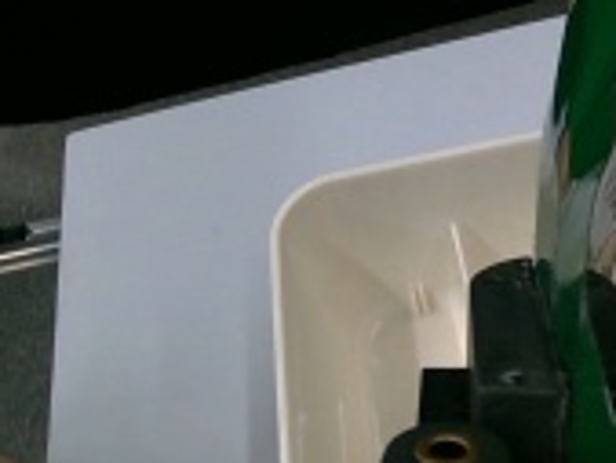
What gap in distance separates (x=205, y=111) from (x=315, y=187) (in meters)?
0.193

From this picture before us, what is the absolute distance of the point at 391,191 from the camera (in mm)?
300

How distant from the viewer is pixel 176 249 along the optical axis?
1.375ft

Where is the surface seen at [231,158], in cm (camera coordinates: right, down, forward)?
(-3.9, -3.9, 44.6)

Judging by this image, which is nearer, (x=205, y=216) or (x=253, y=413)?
(x=253, y=413)

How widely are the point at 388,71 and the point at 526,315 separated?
0.377 m

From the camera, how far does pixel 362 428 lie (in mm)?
321

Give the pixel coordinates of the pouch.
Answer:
(592, 122)

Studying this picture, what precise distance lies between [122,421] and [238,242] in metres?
0.101

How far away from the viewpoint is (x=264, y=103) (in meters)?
0.463

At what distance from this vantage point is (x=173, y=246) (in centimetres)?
42.1

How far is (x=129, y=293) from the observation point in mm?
410

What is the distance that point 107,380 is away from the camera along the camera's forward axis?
15.11 inches

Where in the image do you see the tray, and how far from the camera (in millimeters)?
[344, 278], 330 millimeters

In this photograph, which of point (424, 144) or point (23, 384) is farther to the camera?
point (23, 384)

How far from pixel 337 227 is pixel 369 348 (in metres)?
0.064

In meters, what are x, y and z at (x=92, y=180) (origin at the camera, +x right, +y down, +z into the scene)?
(-0.114, -0.027, 0.462)

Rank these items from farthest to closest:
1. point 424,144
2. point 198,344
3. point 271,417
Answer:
point 424,144, point 198,344, point 271,417

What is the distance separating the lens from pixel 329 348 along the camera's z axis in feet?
1.031
